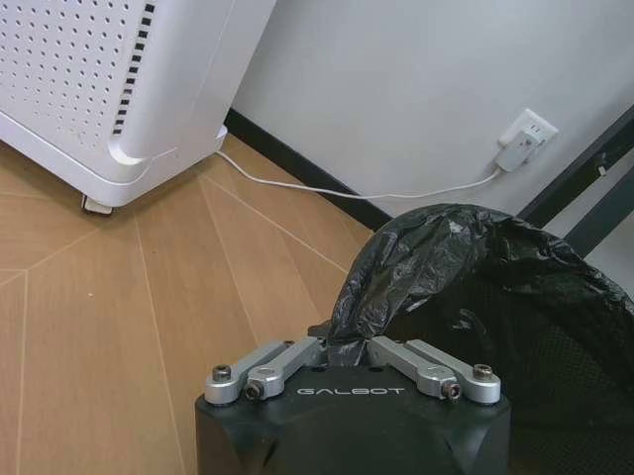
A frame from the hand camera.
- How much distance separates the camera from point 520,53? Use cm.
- 75.8 centimetres.
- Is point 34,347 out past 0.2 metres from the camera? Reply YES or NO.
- YES.
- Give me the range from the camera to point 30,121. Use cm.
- 49.7 centimetres.
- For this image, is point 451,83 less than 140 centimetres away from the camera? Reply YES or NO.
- YES.
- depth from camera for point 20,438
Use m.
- 0.362 metres.
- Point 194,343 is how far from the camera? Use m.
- 0.524 metres.
